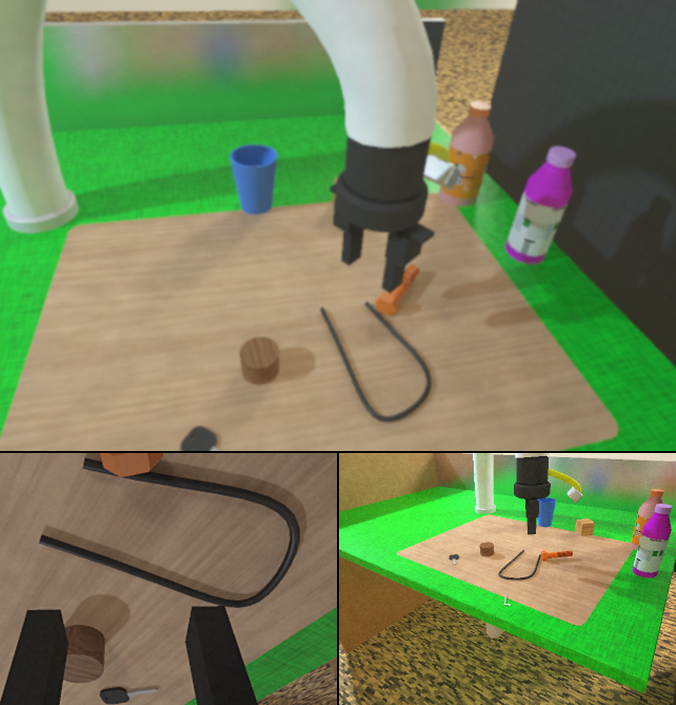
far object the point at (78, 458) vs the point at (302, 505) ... The point at (302, 505).
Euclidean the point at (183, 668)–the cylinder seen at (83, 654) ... 4 inches.
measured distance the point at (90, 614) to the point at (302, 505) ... 6 inches.
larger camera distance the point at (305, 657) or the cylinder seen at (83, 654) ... The point at (305, 657).
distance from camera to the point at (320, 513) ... 8 inches.
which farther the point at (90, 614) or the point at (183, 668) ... The point at (183, 668).
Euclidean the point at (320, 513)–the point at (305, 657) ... 6 inches.
